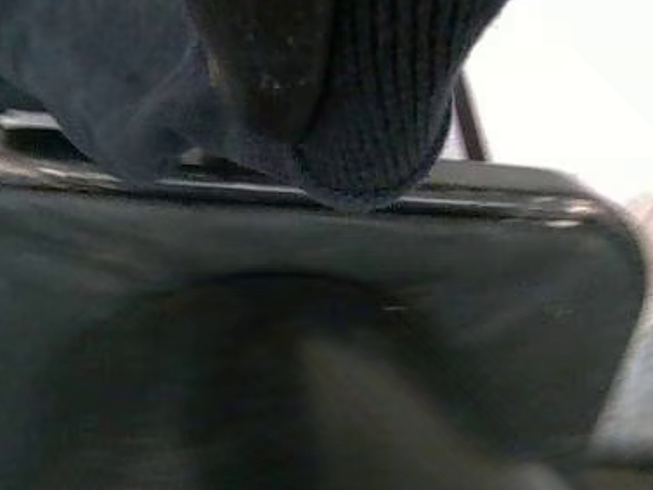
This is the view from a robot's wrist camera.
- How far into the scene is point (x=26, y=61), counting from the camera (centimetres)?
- 25.4cm
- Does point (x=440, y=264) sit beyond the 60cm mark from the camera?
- no
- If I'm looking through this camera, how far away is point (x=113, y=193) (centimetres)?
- 28.6cm
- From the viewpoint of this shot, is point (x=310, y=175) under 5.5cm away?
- no
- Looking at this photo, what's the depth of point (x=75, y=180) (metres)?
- 0.271m
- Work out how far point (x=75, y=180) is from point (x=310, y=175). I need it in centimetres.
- 20.1cm
